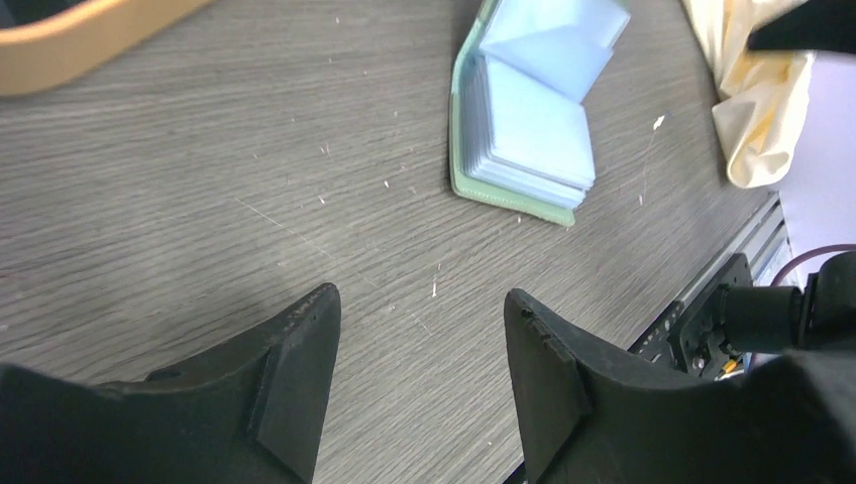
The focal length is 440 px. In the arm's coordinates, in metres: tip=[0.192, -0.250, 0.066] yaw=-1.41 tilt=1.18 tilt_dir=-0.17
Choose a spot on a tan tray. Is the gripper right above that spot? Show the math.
Tan tray: pixel (58, 47)
Where the gripper would land: (347, 303)
Gap right in the image ≈ -0.105 m
Gap up in the image ≈ 0.059 m
Image right, in the arm's axes = (cos(yaw), sin(yaw)) = (cos(-1.41), sin(-1.41)) = (0.160, -0.987)
Image up, in the arm's axes = (-sin(yaw), cos(yaw)) = (0.987, 0.160)
Move = gap right × image right + gap up × image up = -0.105 × (0.160, -0.987) + 0.059 × (0.987, 0.160) = (0.041, 0.113) m
Target = tip + move = (0.192, -0.250) + (0.041, 0.113) = (0.233, -0.137) m
Distance to move = √(0.041² + 0.113²) = 0.120 m
Lined up (within 0.02 m)? 0.120 ≥ 0.02, so no
